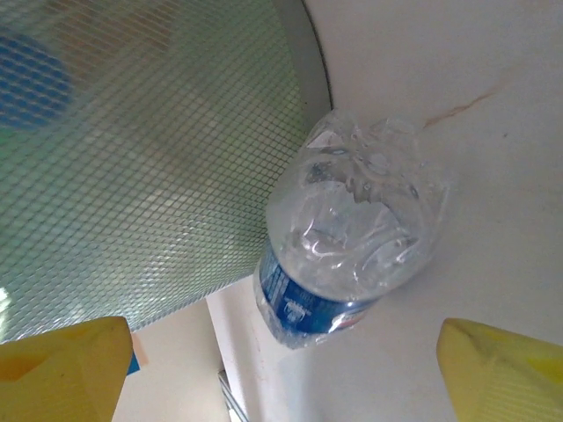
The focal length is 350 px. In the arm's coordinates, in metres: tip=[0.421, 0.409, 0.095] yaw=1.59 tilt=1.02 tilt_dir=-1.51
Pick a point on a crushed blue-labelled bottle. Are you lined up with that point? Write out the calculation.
Crushed blue-labelled bottle: at (356, 207)
Where the gripper would land, going straight down: (374, 291)
Offset right in the picture ≈ -0.006 m
Offset up in the picture ≈ 0.029 m
Picture right, in the arm's axes = (cos(yaw), sin(yaw)) = (cos(1.59), sin(1.59)) = (-0.019, 1.000)
Picture up, in the arm's axes = (-sin(yaw), cos(yaw)) = (-1.000, -0.019)
Move = offset right · picture right + offset up · picture up = -0.006 · (-0.019, 1.000) + 0.029 · (-1.000, -0.019) = (-0.029, -0.007) m
New position = tip + move = (0.421, 0.409) + (-0.029, -0.007) = (0.392, 0.402) m
Length of the move = √((-0.029)² + (-0.007)²) = 0.030 m
Lined up (within 0.02 m)? 0.030 ≥ 0.02, so no
